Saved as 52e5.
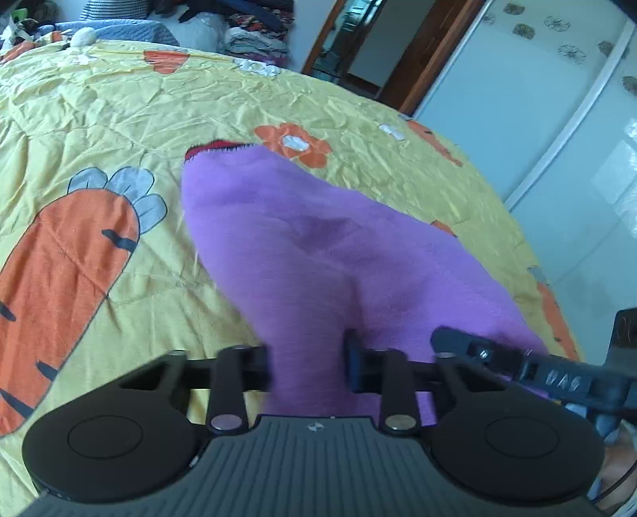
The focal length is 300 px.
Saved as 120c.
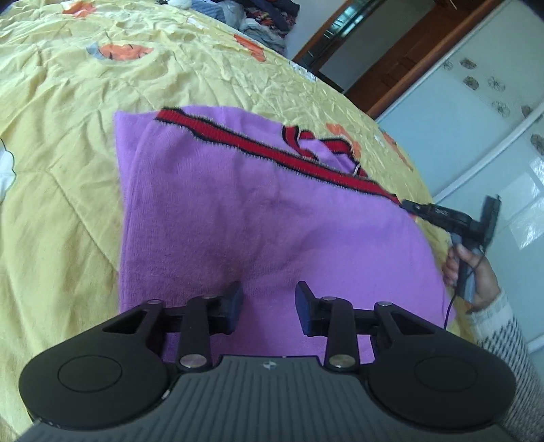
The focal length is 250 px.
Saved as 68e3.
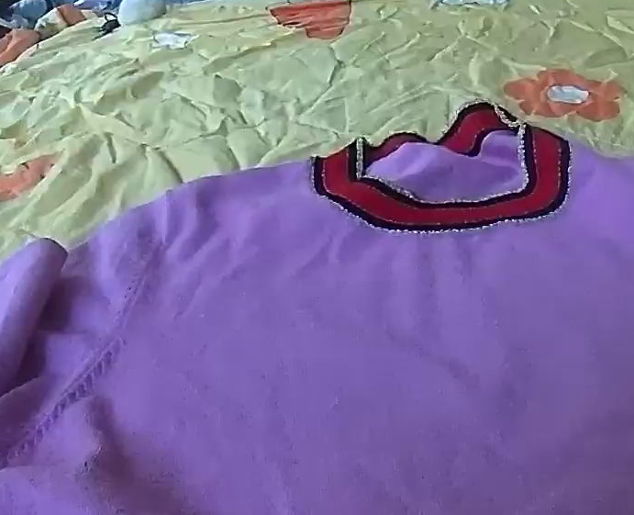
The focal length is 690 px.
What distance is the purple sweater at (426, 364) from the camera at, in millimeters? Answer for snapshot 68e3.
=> 279
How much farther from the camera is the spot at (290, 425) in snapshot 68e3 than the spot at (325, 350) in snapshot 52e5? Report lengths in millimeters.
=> 127
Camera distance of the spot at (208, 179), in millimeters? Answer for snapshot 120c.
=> 185
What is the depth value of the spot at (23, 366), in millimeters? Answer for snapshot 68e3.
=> 306
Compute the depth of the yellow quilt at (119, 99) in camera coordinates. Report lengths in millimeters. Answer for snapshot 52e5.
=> 254
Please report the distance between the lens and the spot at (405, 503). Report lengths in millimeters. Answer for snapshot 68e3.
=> 225
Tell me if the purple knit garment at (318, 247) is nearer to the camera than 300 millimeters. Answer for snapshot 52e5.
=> Yes.
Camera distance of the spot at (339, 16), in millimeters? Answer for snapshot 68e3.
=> 717
